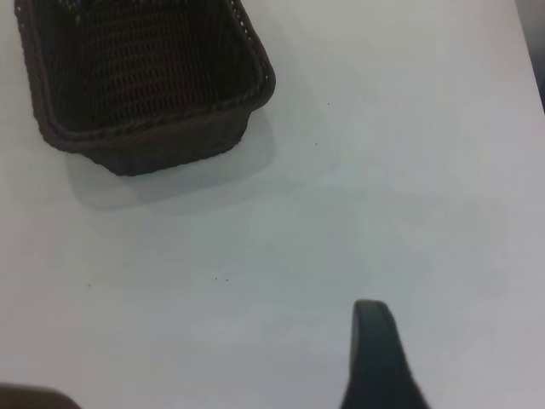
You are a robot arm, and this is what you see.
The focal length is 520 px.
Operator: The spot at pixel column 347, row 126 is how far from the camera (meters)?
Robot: 0.553 m.
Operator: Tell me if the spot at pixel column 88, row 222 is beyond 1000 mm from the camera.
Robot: No.
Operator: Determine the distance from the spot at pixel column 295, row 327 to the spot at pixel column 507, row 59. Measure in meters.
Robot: 0.422 m.
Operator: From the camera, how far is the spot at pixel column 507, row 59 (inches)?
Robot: 24.4 in.
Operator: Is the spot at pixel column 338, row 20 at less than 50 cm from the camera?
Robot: No.
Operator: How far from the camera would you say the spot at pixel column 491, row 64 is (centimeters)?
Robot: 61.3 cm.
